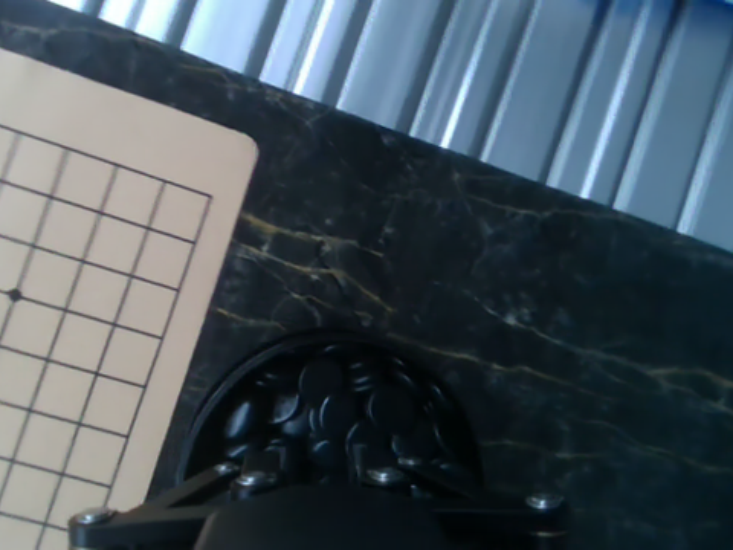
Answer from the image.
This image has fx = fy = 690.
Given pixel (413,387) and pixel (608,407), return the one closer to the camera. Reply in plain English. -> Looks like pixel (413,387).
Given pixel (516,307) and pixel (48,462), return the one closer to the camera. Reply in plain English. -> Looks like pixel (48,462).
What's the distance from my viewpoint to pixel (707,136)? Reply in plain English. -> Maybe 38.6 cm.
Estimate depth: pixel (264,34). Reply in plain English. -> 33.8 cm from the camera.
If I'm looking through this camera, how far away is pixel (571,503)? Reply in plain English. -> About 36.5 cm from the camera.
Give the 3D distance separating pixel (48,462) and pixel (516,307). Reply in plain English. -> I get 23.9 cm.
